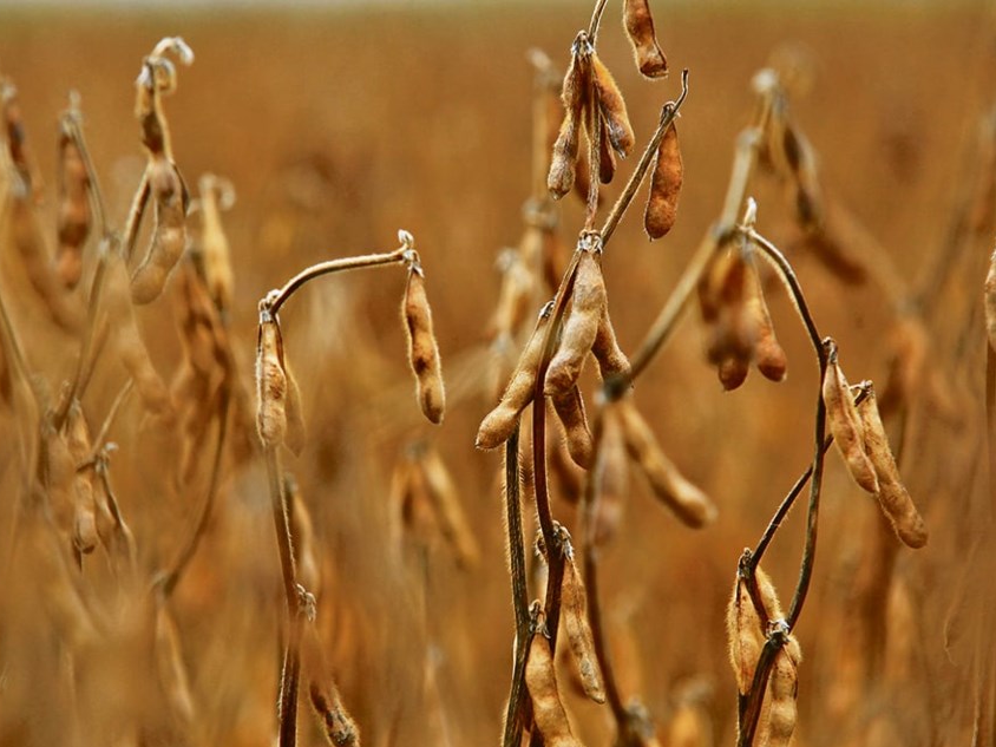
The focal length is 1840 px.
The camera sees the dried soybean pod located at 131,336 at a depth of 50.5cm.
Along the camera's viewing axis, point 537,643 is 41.7cm out.
Of point 860,430 and point 194,294, the one nearer the lens is point 860,430.
The z-distance from the camera to point 349,487 is 67.1cm.
The vector from point 349,487 to the dried soybean pod located at 131,336 has a length of 18.1cm.
The actual distance between point 194,294 and point 860,430 is close to 19.1cm.
